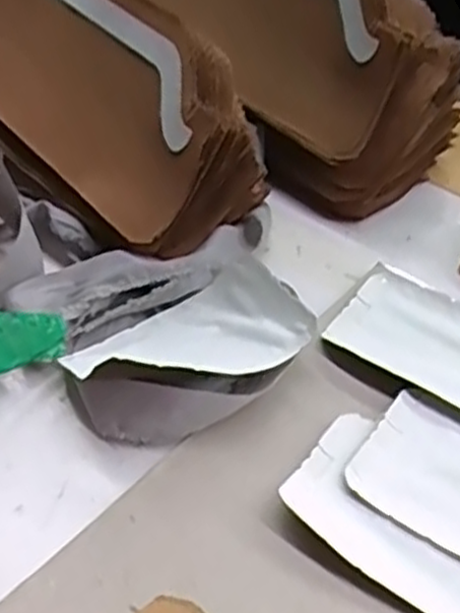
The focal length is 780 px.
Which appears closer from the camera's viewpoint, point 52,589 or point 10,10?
point 52,589

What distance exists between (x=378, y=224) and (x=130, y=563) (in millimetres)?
253

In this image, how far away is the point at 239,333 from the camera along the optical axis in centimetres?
38.9

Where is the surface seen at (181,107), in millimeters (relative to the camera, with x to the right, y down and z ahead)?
(-25, -102, 399)

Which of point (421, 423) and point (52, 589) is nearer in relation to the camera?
point (52, 589)

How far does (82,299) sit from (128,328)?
2.8 cm

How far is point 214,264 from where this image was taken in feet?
1.36

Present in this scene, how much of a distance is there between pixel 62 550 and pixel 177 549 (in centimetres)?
4.8

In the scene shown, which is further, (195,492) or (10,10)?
(10,10)

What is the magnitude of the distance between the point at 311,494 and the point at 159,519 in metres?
0.07

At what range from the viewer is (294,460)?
0.34 meters

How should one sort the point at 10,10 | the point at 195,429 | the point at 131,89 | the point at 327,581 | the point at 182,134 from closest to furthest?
the point at 327,581 < the point at 195,429 < the point at 182,134 < the point at 131,89 < the point at 10,10

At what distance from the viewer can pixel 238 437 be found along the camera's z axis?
35.3 centimetres

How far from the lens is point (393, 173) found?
460 mm

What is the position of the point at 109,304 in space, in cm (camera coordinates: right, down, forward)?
(-6.2, -0.1, 40.3)

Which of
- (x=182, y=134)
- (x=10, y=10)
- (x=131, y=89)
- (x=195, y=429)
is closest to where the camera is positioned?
(x=195, y=429)

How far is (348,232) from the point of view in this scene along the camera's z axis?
1.533 feet

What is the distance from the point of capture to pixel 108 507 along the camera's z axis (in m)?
0.34

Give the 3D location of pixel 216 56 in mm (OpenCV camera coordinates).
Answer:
(-7, -136, 425)

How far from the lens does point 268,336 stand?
38.2 centimetres

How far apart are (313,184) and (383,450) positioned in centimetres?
18.8

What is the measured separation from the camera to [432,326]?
0.40 metres

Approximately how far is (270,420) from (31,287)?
0.461 feet
